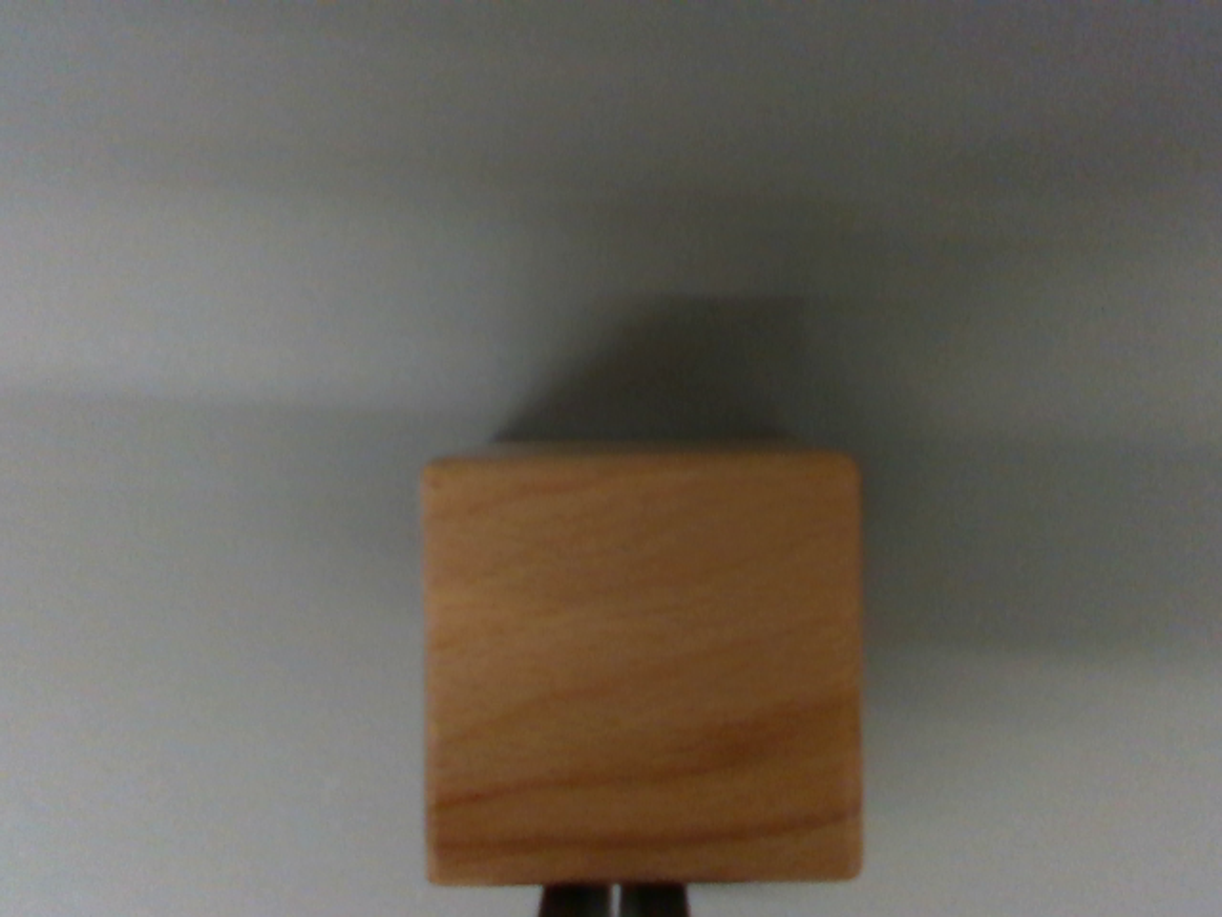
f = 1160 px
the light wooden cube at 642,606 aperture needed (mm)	42
